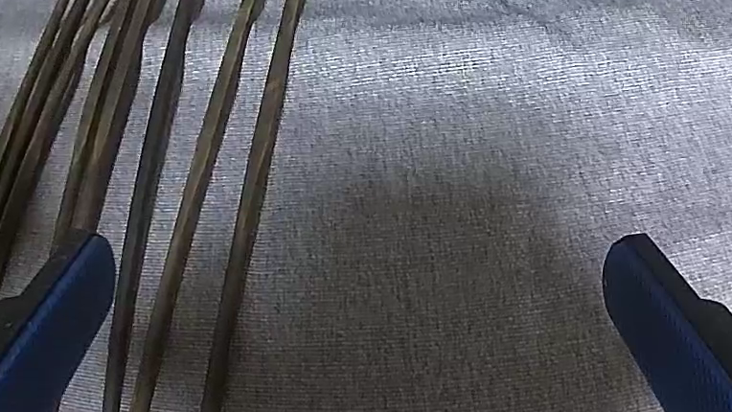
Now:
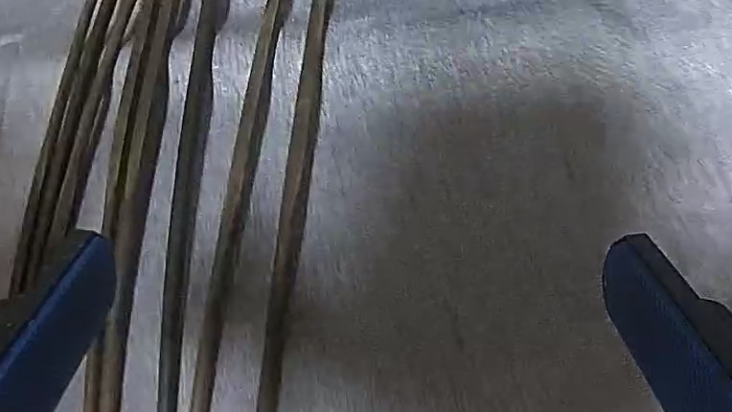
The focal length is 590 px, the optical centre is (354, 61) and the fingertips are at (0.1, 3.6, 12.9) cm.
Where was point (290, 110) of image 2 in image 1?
[258, 94]
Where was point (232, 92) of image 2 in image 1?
[202, 76]
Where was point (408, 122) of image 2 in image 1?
[366, 112]
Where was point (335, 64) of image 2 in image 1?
[303, 56]
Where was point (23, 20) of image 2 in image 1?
out of view
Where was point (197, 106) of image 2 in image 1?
[169, 87]
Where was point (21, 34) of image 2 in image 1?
out of view
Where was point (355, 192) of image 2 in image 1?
[315, 171]
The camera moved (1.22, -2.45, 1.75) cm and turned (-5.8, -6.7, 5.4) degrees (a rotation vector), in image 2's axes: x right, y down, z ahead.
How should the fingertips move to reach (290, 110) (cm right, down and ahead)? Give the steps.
Same point in image 1: (258, 94)
Lens distortion: small
With the camera's turn undone = (258, 94) rotated by (5.8, 6.7, -5.4) degrees = (329, 40)
Disparity in y = 40 - 110 = -70 px
Pixels from centre = 40 - 61 = -21 px
Depth = (focal length * move down - pixels from centre * move ahead) / disparity = (590 * (-2.45) - (-21) * 1.75) / (-70) = (-1445.5 - (-36.75)) / (-70) = -1408.75 / (-70) = 20.1 cm
Right of the camera = (x - centre x) * depth / focal length = (290 - 354) * 20.1 / 590 = -2.2 cm
Down from the camera = (y - centre y) * depth / focal length = (110 - 61) * 20.1 / 590 = 1.7 cm
From the fingertips = (right, down, depth) - fingertips = (-2.2, 1.7, 20.1) - (0.1, 3.6, 12.9) = (-2.3, -1.9, 7.2) cm
If I closed now, would that point be between the fingertips? no
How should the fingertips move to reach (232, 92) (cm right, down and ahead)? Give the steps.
Same point in image 1: (202, 76)
Lens distortion: small
With the camera's turn undone = (202, 76) rotated by (5.8, 6.7, -5.4) degrees = (273, 27)
Disparity in y = 27 - 92 = -65 px
Pixels from centre = 27 - 61 = -34 px
Depth = (focal length * move down - pixels from centre * move ahead) / disparity = (590 * (-2.45) - (-34) * 1.75) / (-65) = (-1445.5 - (-59.5)) / (-65) = -1386 / (-65) = 21.3 cm
Right of the camera = (x - centre x) * depth / focal length = (232 - 354) * 21.3 / 590 = -4.4 cm
Down from the camera = (y - centre y) * depth / focal length = (92 - 61) * 21.3 / 590 = 1.1 cm
From the fingertips = (right, down, depth) - fingertips = (-4.4, 1.1, 21.3) - (0.1, 3.6, 12.9) = (-4.5, -2.5, 8.4) cm
If I closed now, would that point be between the fingertips? no
